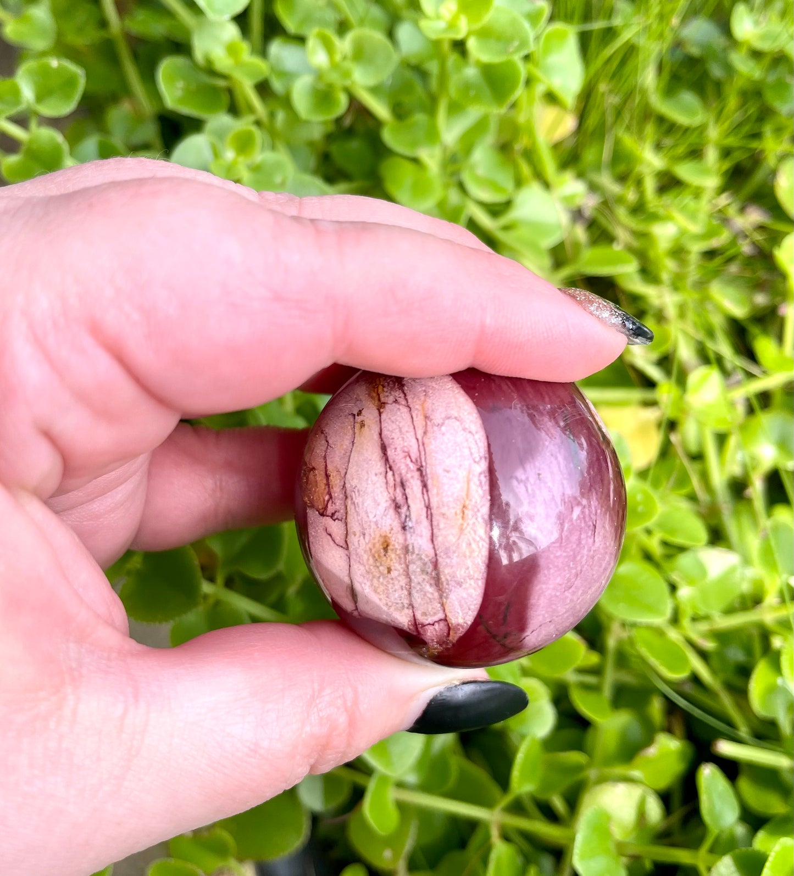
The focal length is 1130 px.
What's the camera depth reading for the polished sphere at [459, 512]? About 14.1 centimeters.
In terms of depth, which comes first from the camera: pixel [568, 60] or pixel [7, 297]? Pixel [7, 297] is closer to the camera.
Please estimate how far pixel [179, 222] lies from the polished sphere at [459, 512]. Just about 4.9 centimeters.
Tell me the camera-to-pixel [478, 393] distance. 14.8 centimeters, roughly.
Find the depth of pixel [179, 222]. It's roughly 13.1 centimeters from the lens.
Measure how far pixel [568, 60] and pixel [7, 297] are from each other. Best guess: 11.4 centimeters.
